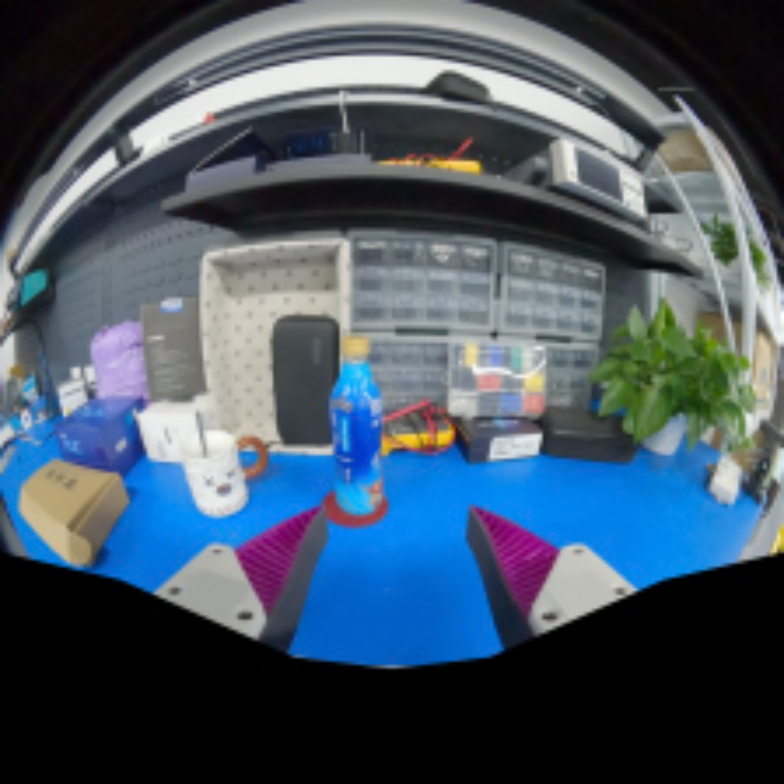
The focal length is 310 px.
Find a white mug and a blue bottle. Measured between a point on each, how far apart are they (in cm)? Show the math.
White mug: pixel (215, 481), depth ≈ 31.3 cm
Blue bottle: pixel (355, 404), depth ≈ 32.6 cm
Gap across the image ≈ 20.0 cm
Depth gap = 32.6 − 31.3 = 1.3 cm
Distance = √(gap across the image² + depth gap²) = √(20.0² + 1.3²) = 20.0 cm
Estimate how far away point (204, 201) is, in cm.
35.1
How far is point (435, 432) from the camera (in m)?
0.52
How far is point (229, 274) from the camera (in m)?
0.48
